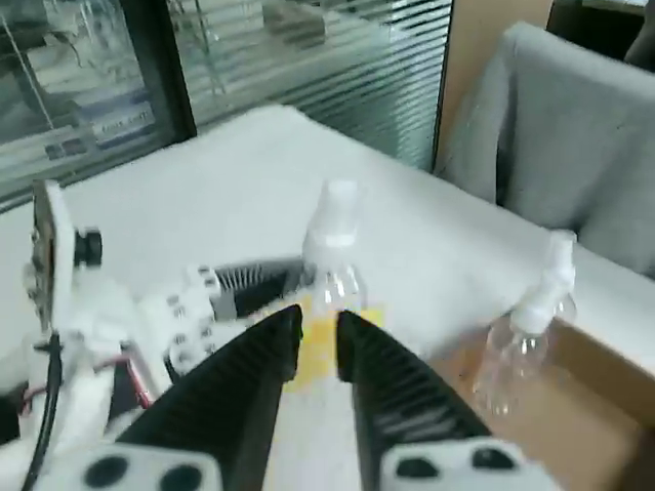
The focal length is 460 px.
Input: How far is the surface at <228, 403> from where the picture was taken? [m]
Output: About 0.092 metres.
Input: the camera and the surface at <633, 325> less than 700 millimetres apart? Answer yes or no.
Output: Yes.
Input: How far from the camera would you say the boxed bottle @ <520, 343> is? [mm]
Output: About 352 millimetres.
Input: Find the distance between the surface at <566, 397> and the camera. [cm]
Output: About 39.0 centimetres.
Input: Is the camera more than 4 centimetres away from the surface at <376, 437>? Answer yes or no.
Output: Yes.
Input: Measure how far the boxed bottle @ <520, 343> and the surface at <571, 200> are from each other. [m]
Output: About 0.248 metres.
